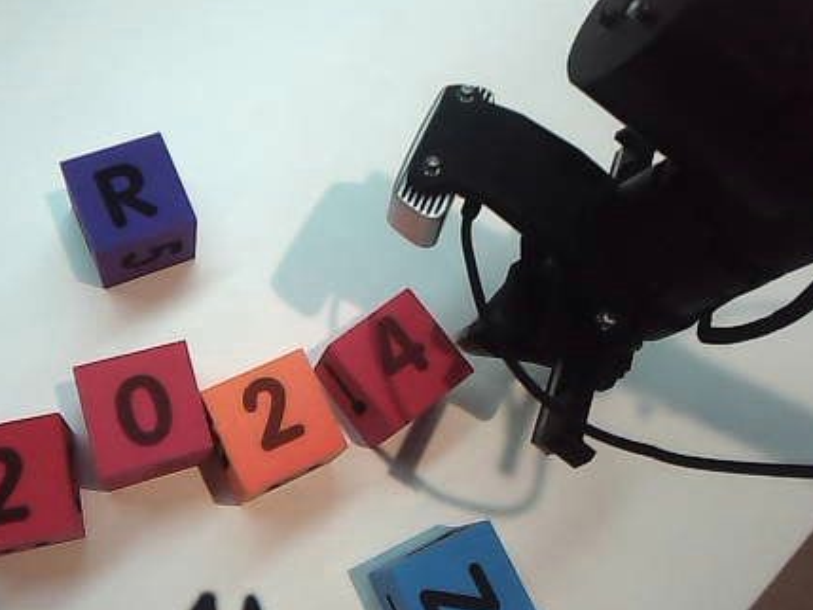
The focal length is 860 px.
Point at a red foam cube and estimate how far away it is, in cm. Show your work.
Pixel: (144, 413)
Edge pixels: (128, 355), (158, 474)
Apparent size = sqrt((158 - 128)^2 + (474 - 355)^2) = 123 px
Real size ≈ 5.4 cm
Depth = focal length * real size / apparent size = 860 * 5.4 / 123 = 37.8 cm
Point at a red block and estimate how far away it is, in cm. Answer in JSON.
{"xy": [4, 476], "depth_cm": 35.8}
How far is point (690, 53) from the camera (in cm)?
23.9
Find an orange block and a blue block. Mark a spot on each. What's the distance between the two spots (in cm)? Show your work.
Orange block: at (270, 413), depth ≈ 38.2 cm
Blue block: at (131, 205), depth ≈ 40.5 cm
Offset across the image ≈ 11.6 cm
Depth offset = 40.5 - 38.2 = 2.3 cm
Distance = sqrt(offset across the image^2 + depth offset^2) = sqrt(11.6^2 + 2.3^2) = 11.8 cm
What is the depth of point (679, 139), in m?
0.260
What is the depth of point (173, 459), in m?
0.373
